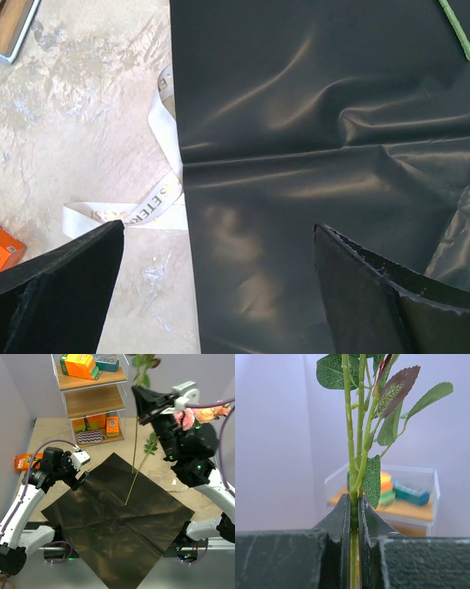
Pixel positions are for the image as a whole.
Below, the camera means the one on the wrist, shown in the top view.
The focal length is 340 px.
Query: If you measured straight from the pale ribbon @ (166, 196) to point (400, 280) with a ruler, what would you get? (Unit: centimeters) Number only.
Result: 27.4
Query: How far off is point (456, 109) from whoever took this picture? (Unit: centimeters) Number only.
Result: 29.7
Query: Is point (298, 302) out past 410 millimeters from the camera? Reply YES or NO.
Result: NO
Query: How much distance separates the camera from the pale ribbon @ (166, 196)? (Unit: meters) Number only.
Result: 0.335
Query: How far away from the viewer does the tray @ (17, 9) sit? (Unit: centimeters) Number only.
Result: 33.0
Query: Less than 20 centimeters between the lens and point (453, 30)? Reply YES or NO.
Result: NO
